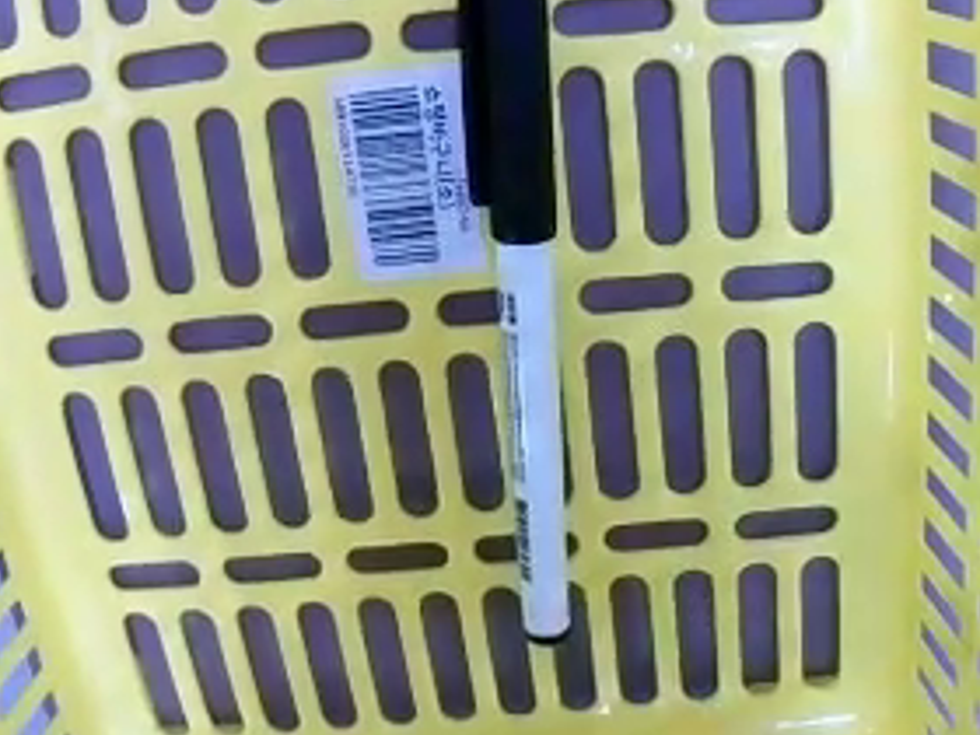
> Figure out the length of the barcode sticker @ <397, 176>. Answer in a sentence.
It measures roughly 4.0 centimetres.
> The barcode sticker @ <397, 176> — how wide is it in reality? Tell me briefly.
Looks like 2.3 centimetres.
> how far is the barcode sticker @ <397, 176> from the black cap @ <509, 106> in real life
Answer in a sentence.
My estimate is 2.9 centimetres.
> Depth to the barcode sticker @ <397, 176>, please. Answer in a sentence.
The barcode sticker @ <397, 176> sits about 22.9 centimetres away.
